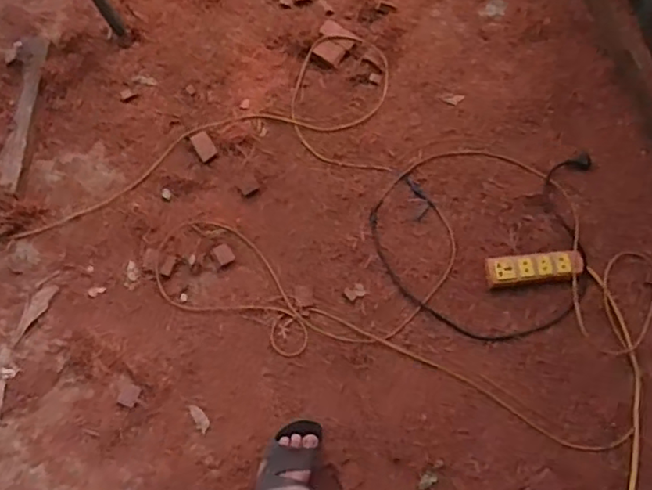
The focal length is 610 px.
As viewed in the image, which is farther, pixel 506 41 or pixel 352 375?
pixel 506 41

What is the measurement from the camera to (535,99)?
1.431 meters

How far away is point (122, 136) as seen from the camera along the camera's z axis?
1435 millimetres

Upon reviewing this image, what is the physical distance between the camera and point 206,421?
1.221 m

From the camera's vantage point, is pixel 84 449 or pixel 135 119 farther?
pixel 135 119

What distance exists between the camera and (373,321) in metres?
1.271

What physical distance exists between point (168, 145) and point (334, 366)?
0.635 meters

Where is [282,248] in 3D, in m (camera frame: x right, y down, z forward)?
(-0.095, 0.008, 1.342)

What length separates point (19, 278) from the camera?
4.402ft

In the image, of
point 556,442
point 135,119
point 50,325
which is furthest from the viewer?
point 135,119

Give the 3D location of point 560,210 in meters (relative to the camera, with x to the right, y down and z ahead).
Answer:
(0.506, -0.075, 1.320)

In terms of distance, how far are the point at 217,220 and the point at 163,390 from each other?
1.260 feet

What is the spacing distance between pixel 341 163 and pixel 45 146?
69.1cm

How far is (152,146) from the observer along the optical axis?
142.4 cm

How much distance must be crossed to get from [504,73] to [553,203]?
1.145 feet

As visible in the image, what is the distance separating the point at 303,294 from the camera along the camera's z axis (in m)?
1.301

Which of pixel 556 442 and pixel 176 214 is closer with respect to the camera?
pixel 556 442

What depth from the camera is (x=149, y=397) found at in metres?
1.237

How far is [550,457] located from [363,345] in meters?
0.418

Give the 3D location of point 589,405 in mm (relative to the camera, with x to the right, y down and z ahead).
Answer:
(513, 313, 1190)

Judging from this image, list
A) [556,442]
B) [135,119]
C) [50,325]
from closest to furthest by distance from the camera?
[556,442], [50,325], [135,119]

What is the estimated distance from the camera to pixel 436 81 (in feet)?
4.761

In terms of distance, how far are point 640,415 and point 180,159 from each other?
110.5 centimetres
